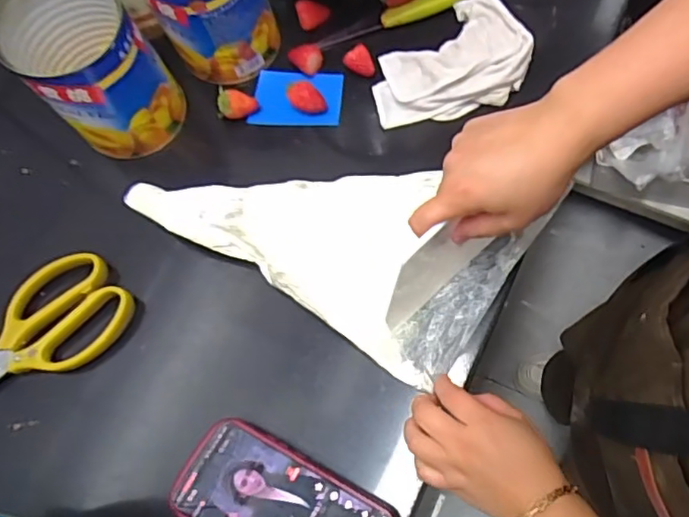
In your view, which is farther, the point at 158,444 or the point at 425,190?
the point at 158,444

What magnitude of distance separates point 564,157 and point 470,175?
2.33 inches

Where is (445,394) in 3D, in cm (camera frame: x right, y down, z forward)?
(7.9, 10.6, 43.4)

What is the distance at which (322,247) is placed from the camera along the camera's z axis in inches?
19.46

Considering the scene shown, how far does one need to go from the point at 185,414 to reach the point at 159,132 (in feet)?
2.98

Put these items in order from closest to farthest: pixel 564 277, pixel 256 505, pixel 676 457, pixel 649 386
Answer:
pixel 676 457 < pixel 649 386 < pixel 256 505 < pixel 564 277

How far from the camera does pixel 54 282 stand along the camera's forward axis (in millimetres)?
550

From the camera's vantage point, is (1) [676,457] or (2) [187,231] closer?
(1) [676,457]

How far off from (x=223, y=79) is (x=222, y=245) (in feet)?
0.59

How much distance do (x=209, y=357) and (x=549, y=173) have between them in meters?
1.14

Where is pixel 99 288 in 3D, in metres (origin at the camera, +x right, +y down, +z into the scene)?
(-0.201, 0.029, 0.536)

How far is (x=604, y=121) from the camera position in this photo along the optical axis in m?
0.33

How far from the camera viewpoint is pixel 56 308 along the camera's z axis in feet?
1.76

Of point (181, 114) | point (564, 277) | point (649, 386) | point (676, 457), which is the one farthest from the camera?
point (564, 277)

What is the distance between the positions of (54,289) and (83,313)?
0.122 feet

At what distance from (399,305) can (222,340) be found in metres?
0.95

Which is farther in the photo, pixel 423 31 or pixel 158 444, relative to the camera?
pixel 158 444

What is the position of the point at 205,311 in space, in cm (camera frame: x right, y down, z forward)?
(-29.4, 12.4, 134.0)

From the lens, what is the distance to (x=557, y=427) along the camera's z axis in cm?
113.0

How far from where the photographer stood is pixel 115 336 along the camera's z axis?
1.730ft

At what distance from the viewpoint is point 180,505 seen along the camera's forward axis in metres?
0.45

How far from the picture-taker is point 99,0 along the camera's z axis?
20.65 inches

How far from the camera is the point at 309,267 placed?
49.1 cm
